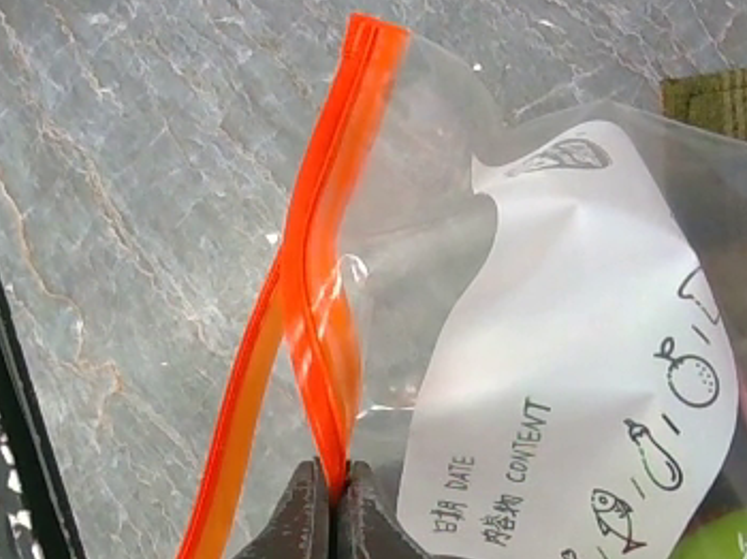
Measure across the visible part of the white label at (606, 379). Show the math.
Actual span ≈ 4.9 cm
Opposite edges: (440, 339), (735, 411)
Span in the image = √((735 - 440)² + (411 - 339)²) = 304 px
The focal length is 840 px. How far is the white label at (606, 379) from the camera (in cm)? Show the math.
Depth = focal length × actual span / span in the image = 840 × 4.9 / 304 = 13.5 cm
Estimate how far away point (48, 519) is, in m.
0.349
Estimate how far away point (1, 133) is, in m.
0.364
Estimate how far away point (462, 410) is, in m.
0.136
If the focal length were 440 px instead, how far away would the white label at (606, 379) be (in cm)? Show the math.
Depth = focal length × actual span / span in the image = 440 × 4.9 / 304 = 7.1 cm
